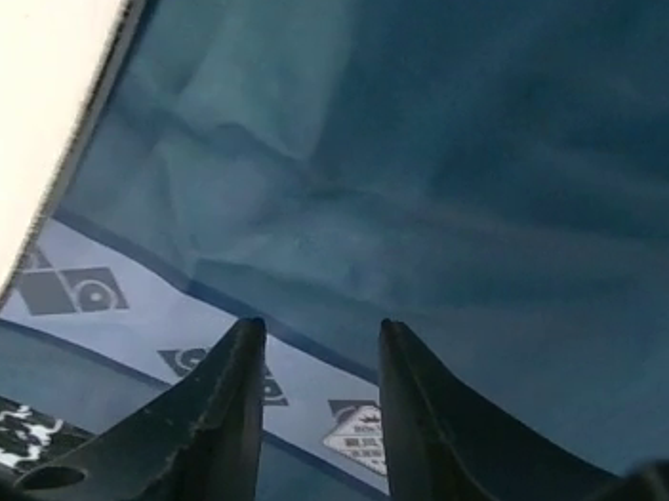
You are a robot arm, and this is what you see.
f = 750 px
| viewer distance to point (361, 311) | 19.4 centimeters |
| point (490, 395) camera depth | 21.0 centimeters |
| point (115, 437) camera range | 8.9 centimeters |
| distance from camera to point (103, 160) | 17.2 centimeters |
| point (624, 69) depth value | 14.0 centimeters |
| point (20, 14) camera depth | 13.0 centimeters |
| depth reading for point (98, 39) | 11.7 centimeters |
